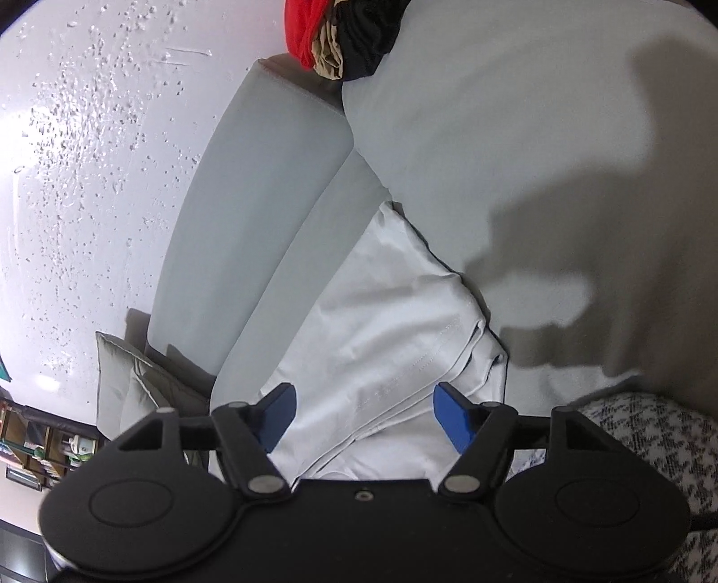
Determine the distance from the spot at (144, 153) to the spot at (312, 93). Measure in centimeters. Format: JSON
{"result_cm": 42.9}
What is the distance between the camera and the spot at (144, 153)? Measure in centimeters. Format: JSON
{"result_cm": 57.9}
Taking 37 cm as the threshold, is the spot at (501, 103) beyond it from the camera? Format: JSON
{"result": false}
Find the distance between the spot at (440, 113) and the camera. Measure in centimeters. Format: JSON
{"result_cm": 21.9}
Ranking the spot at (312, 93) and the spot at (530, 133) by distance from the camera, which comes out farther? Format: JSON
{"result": "spot at (312, 93)"}
